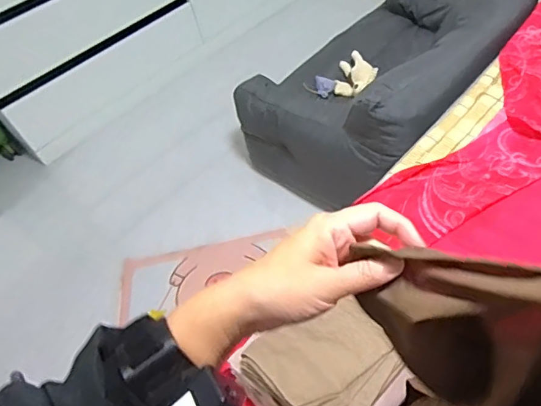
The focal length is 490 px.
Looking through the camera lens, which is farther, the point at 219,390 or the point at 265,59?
the point at 265,59

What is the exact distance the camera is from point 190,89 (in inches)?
93.62

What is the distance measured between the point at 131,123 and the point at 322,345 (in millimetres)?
1719

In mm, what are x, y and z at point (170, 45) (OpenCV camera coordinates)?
(-405, -675, 2219)

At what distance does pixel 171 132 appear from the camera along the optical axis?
241.8 centimetres

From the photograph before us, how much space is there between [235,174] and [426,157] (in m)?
1.623

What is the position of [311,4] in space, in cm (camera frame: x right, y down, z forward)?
(21.7, -100.5, 248.6)

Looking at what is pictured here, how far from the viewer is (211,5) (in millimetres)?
2257

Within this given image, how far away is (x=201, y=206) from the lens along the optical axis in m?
2.624

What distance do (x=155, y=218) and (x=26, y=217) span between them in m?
0.575

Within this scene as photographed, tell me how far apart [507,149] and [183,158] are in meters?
1.708

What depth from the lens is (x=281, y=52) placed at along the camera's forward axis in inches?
98.50

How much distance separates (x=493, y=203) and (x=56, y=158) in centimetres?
168.4

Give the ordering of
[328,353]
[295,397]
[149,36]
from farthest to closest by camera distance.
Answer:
[149,36], [328,353], [295,397]

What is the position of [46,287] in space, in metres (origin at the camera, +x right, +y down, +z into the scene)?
(-0.908, 0.353, 2.289)

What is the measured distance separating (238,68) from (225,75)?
2.82 inches

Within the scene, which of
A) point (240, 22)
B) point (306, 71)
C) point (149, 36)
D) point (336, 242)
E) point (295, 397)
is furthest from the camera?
point (240, 22)

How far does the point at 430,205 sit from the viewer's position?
3.415 feet

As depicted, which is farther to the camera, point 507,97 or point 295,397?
point 507,97

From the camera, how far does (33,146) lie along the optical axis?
2009 millimetres

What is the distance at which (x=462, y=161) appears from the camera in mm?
1088

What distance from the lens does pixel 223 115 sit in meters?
2.523

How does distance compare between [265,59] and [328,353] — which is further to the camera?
[265,59]
